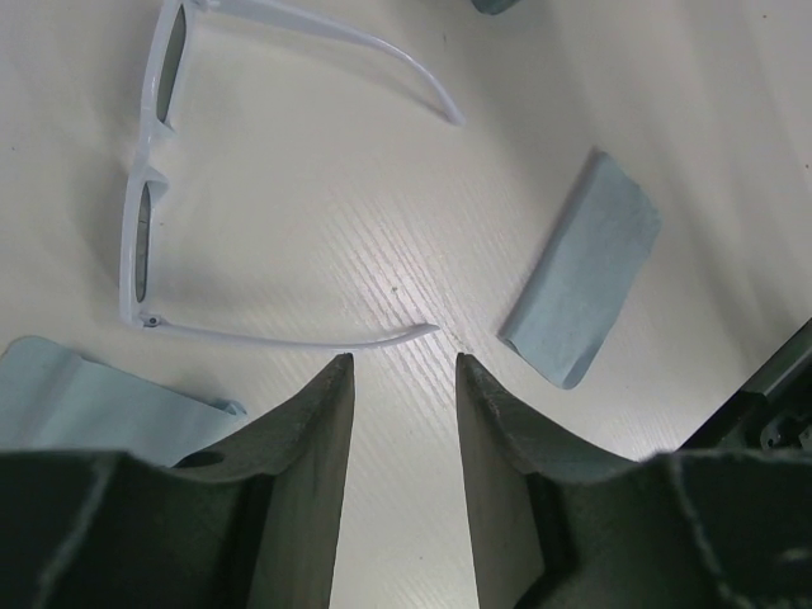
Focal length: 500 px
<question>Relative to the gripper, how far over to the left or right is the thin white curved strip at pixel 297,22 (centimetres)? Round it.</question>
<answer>Approximately 5 centimetres left.</answer>
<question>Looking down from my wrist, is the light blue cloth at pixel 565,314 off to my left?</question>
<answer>No</answer>
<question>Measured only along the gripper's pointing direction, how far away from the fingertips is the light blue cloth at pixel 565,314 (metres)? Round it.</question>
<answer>Still 0.11 metres.</answer>
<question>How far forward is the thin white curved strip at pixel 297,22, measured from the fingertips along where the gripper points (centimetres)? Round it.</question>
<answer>Approx. 19 centimetres.</answer>
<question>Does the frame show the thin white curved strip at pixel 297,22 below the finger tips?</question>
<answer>No.</answer>
